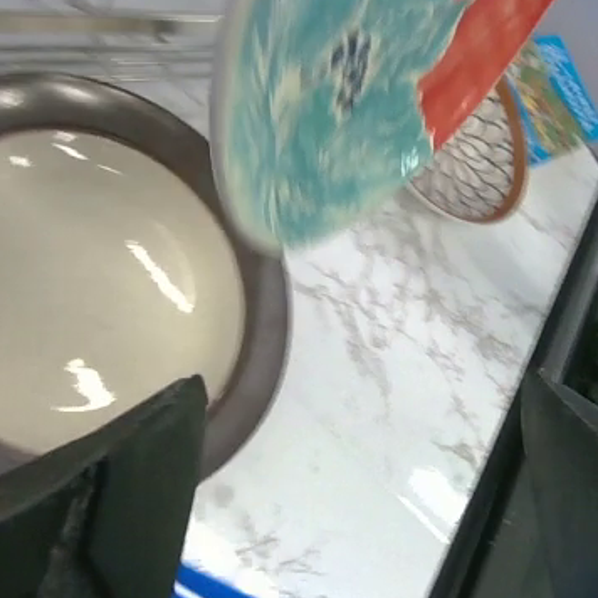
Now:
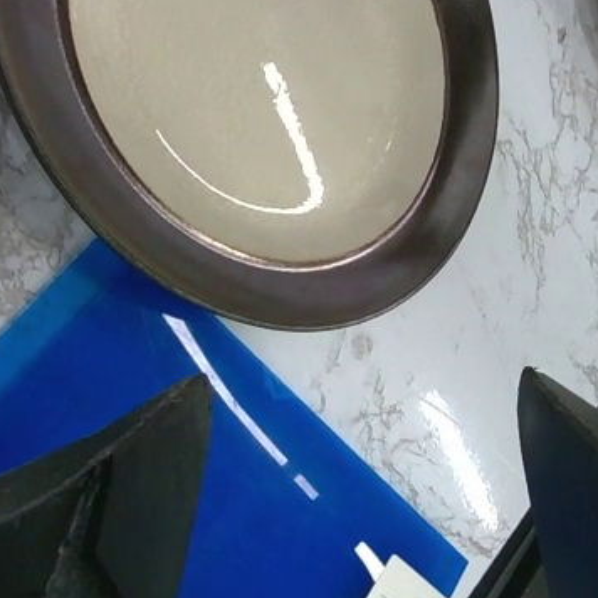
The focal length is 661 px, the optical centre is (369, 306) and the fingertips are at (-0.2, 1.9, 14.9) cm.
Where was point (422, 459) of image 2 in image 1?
[307, 574]
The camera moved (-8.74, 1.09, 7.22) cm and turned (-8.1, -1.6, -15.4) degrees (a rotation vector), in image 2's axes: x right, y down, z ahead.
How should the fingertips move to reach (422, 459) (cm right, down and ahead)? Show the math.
In image 1: (307, 574)
Lens distortion: small
With the camera's turn undone = (307, 574) rotated by (8.1, 1.6, 15.4) degrees = (274, 449)
Disparity in x = 274 - 422 = -148 px
Pixels from centre = 274 - 369 = -95 px
Depth = (focal length * move right - pixels from centre * move ahead) / disparity = (661 * (-8.74) - (-95) * 7.22) / (-148) = (-5777.14 - (-685.9)) / (-148) = -5091.24 / (-148) = 34.4 cm
Right of the camera = (x - centre x) * depth / focal length = (422 - 369) * 34.4 / 661 = 2.8 cm
Down from the camera = (y - centre y) * depth / focal length = (459 - 306) * 34.4 / 661 = 8.0 cm
From the fingertips = (right, down, depth) - fingertips = (2.8, 8.0, 34.4) - (-0.2, 1.9, 14.9) = (3.0, 6.1, 19.5) cm
If I closed now, would that point be between the fingertips? no
